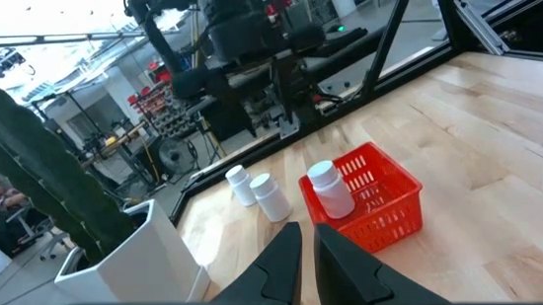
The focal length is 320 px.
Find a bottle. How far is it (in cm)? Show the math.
Position in the image: (331, 191)
Edges: (318, 163), (344, 216)
Size in pixels = sqrt((344 - 318)**2 + (216 - 163)**2) = 59 px
Real size ~ 7.9 cm
Depth = focal length * real size / size in pixels = 320 * 7.9 / 59 = 42.8 cm
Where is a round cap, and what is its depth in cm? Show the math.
Position in the image: (322, 174)
Edges: (310, 180), (334, 166)
Size in pixels = sqrt((334 - 310)**2 + (180 - 166)**2) = 28 px
Real size ~ 3.5 cm
Depth = focal length * real size / size in pixels = 320 * 3.5 / 28 = 40.0 cm
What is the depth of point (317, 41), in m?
0.378
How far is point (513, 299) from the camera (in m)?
0.242
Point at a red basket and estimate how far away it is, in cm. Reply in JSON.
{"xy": [384, 220], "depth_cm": 33.3}
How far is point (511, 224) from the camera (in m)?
0.297
